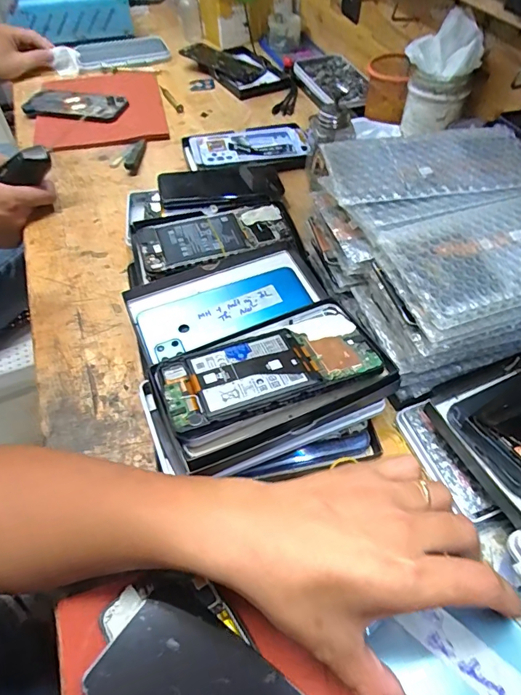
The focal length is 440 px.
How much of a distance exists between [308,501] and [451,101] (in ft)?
1.651

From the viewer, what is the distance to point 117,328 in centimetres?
43.6

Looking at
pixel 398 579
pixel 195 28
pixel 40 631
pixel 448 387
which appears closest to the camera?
pixel 398 579

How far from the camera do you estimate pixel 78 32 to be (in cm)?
75.8

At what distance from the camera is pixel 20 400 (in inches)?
28.16

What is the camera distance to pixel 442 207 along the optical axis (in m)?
0.342

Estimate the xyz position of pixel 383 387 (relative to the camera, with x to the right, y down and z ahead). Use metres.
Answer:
(0.093, 0.031, 0.333)

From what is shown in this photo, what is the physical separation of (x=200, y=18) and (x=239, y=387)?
33.32 inches

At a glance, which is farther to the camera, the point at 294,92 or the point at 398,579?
the point at 294,92

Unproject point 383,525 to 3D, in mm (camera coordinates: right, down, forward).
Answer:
(65, 94, 233)

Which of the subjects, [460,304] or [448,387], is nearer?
[460,304]

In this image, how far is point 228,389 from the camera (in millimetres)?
317

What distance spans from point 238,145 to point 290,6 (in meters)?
0.419

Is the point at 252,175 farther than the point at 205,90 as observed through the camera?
No

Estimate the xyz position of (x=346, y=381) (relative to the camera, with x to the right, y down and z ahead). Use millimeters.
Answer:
(63, 25, 320)

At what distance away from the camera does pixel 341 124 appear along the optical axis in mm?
515

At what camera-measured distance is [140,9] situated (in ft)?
2.641

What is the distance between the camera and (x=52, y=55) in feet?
2.409

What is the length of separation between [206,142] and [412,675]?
0.615 metres

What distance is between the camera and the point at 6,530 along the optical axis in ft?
0.881

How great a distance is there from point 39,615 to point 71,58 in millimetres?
826

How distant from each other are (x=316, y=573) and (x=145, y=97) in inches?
28.94

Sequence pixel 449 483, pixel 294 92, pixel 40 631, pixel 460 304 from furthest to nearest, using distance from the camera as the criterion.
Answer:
pixel 294 92 > pixel 40 631 > pixel 449 483 > pixel 460 304
